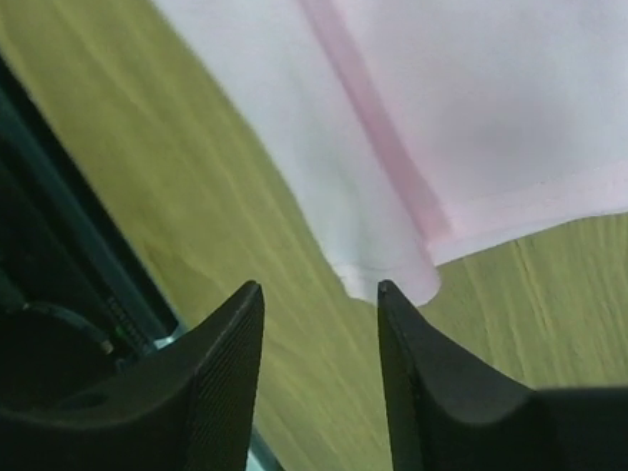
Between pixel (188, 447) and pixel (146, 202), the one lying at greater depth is pixel (146, 202).
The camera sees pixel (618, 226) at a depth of 18.1 cm.
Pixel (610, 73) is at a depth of 15.5 cm.
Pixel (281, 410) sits 26.6 cm from the camera.
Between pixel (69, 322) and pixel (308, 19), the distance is 15.7 cm.
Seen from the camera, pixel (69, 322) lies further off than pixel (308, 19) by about 7.0 cm.
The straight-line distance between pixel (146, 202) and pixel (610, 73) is 16.5 cm.
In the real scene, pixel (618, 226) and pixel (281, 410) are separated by 16.7 cm, point to point.
